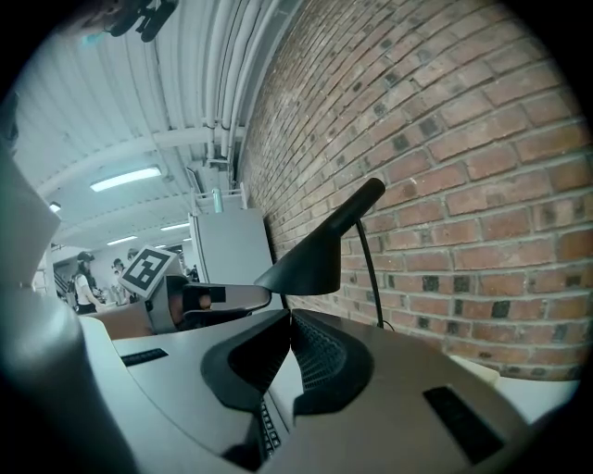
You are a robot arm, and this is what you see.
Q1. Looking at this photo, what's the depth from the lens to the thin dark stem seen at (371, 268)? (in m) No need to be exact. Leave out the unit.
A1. 0.26

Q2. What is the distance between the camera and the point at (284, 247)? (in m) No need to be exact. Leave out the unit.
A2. 0.97

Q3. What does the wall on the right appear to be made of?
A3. It appears to be made of bricks with mortar between them.

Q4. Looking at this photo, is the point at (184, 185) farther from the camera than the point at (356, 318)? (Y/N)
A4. Y

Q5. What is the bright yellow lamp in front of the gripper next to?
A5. The lamp is black, not yellow.

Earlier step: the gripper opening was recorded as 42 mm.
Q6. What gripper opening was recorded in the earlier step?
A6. 42 mm

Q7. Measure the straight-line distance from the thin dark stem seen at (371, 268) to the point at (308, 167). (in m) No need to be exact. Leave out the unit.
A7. 0.51

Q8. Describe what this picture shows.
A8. A wide-angle view past a gripper's dark jaws shows a black lamp beside a brick wall, with a few people in the background of a room with a white ceiling.

